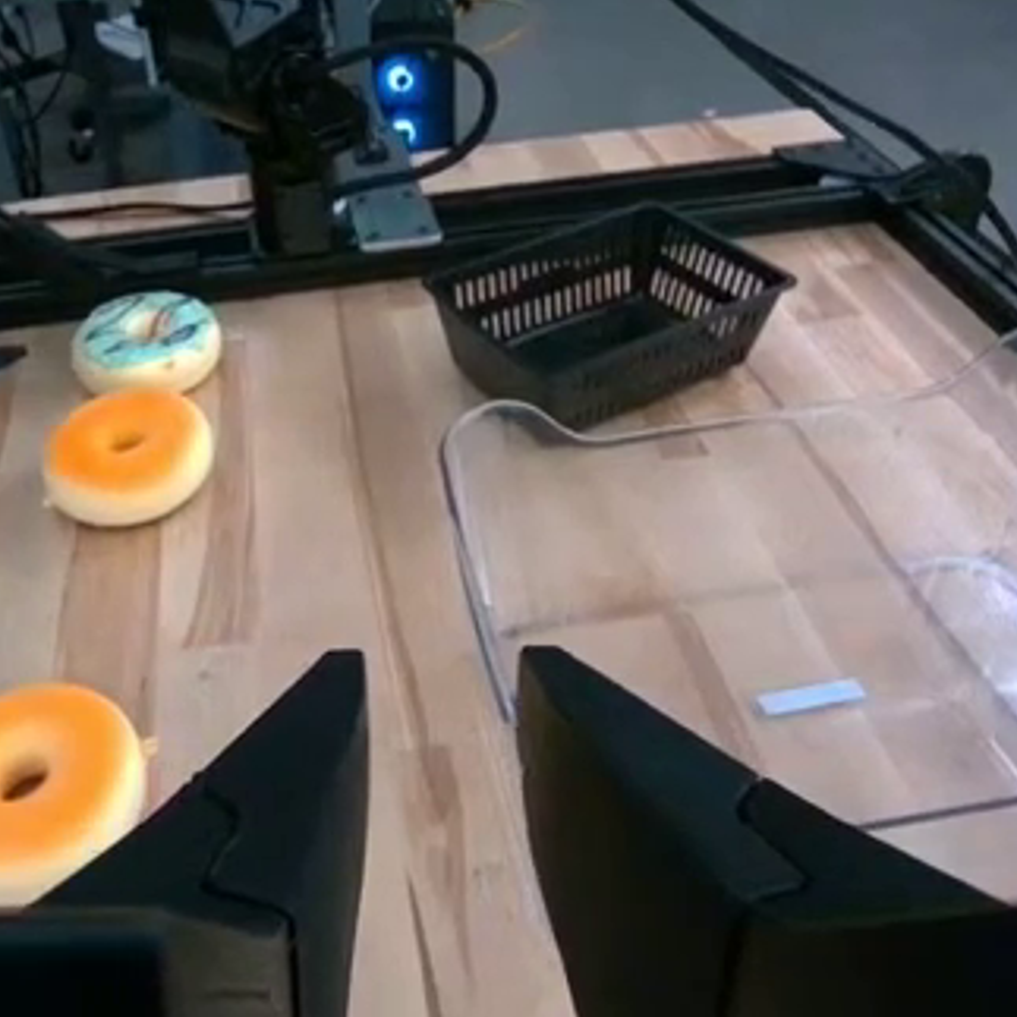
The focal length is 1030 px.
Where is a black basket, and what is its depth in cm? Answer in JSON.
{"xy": [612, 313], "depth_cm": 58.2}
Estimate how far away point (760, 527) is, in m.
0.45
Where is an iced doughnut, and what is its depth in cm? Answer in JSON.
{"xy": [26, 795], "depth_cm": 34.6}
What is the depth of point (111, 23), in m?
2.82
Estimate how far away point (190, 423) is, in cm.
49.7
